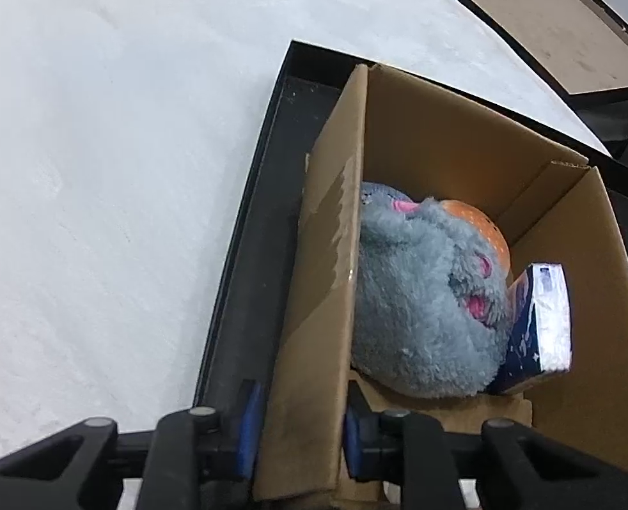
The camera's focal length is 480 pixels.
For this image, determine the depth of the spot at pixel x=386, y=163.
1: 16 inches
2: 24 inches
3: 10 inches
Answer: 3: 10 inches
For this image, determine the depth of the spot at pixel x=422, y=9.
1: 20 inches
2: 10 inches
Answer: 1: 20 inches
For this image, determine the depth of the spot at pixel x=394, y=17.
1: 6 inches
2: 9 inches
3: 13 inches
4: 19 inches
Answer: 4: 19 inches
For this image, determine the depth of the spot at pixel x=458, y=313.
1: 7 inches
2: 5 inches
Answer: 1: 7 inches
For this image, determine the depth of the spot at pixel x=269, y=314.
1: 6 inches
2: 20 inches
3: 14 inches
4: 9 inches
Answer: 4: 9 inches
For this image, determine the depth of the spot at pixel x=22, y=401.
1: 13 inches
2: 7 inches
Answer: 2: 7 inches
